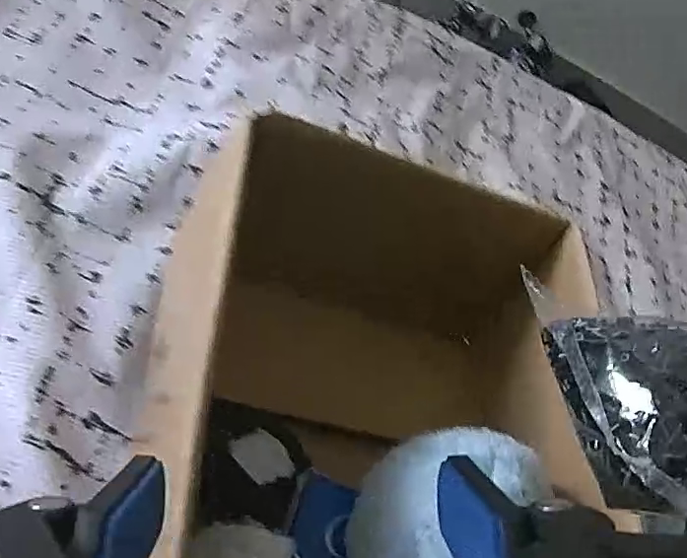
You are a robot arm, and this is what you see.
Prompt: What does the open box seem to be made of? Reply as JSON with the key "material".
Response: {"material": "cardboard"}

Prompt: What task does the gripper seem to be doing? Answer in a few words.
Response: Handling items in a box

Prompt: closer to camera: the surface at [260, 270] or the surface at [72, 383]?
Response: The surface at [72, 383].

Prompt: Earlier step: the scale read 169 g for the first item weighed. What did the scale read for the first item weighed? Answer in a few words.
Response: 169 g

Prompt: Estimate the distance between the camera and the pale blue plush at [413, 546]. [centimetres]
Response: 20.9 cm.

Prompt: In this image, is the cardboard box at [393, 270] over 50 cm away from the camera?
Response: No.

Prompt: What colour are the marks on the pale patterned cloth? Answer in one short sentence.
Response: The marks on the cloth are black.

